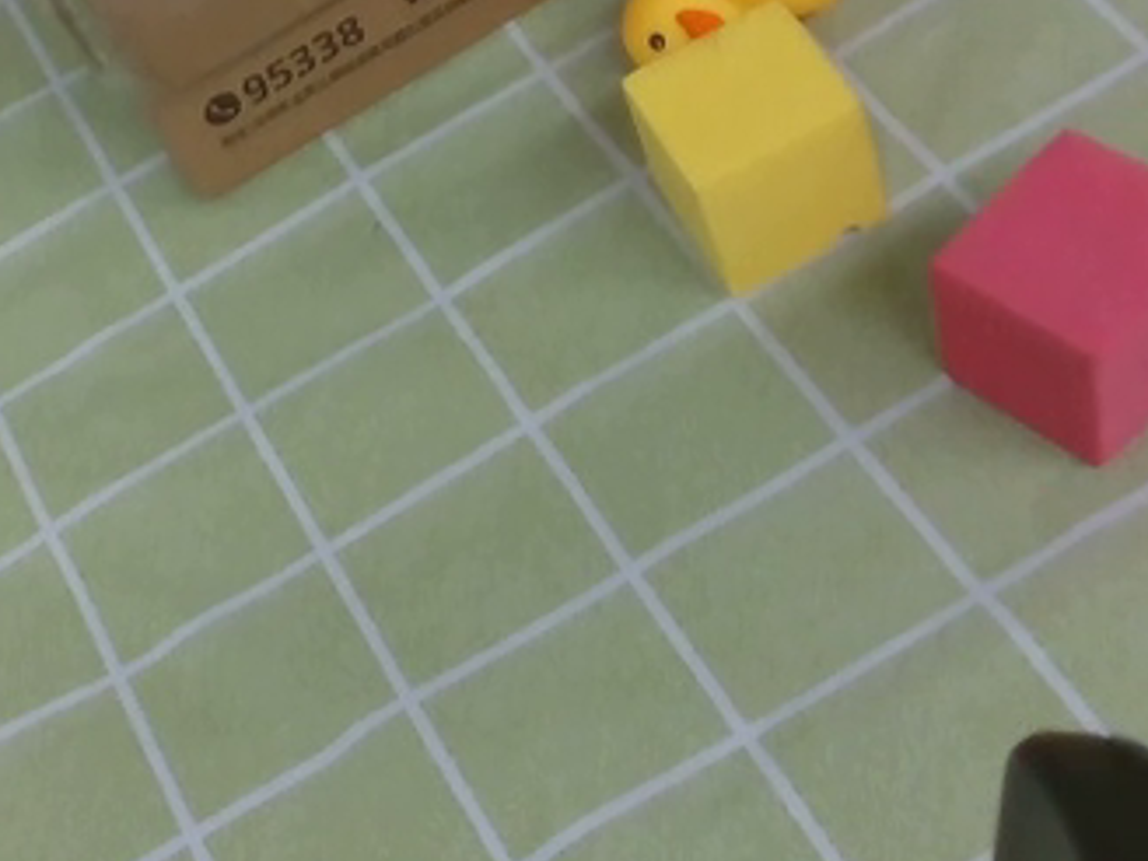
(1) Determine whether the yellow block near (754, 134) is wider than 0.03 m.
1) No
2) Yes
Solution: 2)
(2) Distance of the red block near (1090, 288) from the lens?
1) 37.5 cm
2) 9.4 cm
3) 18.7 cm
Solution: 1)
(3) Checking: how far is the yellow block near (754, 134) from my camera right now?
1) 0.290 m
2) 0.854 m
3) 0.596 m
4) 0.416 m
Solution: 4)
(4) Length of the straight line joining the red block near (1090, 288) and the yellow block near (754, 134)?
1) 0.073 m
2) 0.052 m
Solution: 1)
